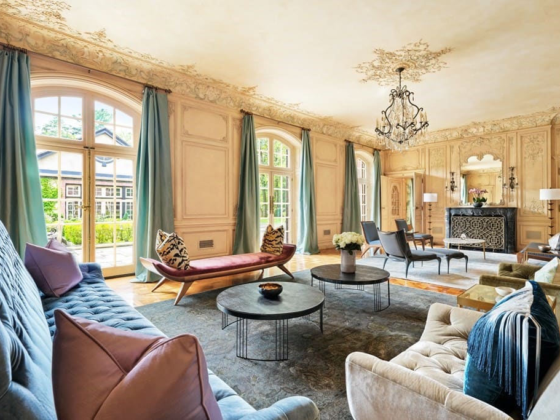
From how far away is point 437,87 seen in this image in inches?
193

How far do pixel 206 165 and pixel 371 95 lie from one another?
3154 mm

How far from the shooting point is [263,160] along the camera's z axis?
6.42 meters

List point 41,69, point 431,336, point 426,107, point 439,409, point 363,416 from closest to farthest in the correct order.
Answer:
point 439,409 < point 363,416 < point 431,336 < point 41,69 < point 426,107

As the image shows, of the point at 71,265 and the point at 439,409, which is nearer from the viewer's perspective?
the point at 439,409

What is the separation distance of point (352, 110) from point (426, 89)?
5.15 feet

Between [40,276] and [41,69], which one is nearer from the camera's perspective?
[40,276]

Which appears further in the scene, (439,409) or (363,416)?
(363,416)

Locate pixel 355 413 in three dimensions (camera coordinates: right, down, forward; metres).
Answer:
(0.29, 0.78, 1.14)

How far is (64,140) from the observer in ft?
13.3

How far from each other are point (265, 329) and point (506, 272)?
242cm

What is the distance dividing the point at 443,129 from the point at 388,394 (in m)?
7.95

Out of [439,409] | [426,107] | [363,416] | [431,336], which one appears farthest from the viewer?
[426,107]

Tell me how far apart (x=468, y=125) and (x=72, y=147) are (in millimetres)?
7994

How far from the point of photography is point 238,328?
2.49 metres

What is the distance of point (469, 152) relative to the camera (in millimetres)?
7362

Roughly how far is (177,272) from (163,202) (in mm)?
1573

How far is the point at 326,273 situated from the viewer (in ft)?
10.4

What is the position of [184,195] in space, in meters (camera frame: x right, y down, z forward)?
(-1.52, -0.24, 4.92)

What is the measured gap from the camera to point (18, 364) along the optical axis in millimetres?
644

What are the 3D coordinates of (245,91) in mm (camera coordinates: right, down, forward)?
(-582, -2038, 5227)

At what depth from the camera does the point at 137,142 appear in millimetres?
4641

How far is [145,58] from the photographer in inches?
163
